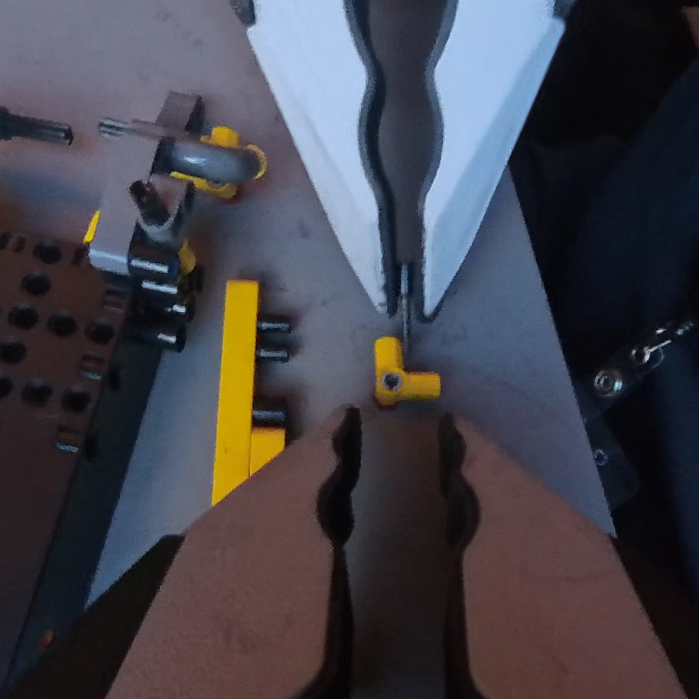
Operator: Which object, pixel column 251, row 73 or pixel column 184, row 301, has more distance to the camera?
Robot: Pixel column 251, row 73.
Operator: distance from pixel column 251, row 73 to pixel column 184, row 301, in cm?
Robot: About 9.0 centimetres.
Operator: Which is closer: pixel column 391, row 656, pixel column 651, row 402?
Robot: Pixel column 391, row 656.
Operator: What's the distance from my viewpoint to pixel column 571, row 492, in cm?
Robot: About 15.2 centimetres.
